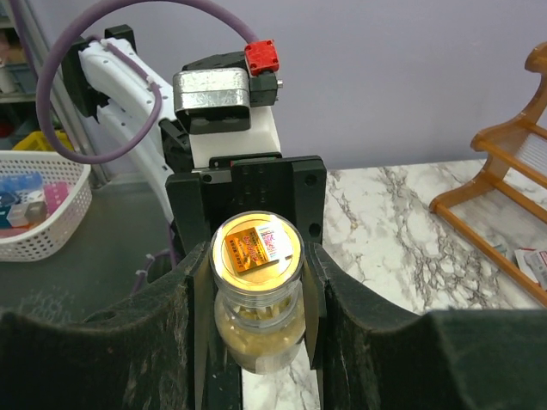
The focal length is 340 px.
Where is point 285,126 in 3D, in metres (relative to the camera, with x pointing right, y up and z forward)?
(0.025, 0.170, 0.736)

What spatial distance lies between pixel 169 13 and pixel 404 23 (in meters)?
0.420

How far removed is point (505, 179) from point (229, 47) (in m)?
0.648

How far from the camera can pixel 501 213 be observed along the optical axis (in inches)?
26.18

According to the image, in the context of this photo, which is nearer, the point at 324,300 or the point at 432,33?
the point at 324,300

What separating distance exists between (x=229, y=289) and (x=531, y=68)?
0.591m

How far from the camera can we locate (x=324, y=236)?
0.632 m

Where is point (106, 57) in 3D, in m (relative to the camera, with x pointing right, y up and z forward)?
(-0.205, 0.181, 0.413)

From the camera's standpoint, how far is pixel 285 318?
0.495 feet

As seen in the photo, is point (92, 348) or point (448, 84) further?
point (448, 84)

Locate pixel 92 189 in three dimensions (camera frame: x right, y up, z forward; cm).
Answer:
(-39.8, 3.4, 74.2)

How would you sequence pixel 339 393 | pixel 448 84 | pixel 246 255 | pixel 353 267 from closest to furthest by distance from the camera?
pixel 339 393
pixel 246 255
pixel 353 267
pixel 448 84

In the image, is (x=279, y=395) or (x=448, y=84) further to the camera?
(x=448, y=84)

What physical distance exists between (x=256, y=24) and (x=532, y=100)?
19.57 inches

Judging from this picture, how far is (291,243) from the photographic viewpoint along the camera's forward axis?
14.2 cm

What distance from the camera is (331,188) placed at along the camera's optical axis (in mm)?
732

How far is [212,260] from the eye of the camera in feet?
0.430

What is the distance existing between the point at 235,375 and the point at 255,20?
570 mm

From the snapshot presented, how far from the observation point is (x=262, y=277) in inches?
5.21

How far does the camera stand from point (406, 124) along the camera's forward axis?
2.501ft

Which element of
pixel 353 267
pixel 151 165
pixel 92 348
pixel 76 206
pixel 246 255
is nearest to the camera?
pixel 92 348

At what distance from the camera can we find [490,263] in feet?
1.897

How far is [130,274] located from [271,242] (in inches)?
19.95
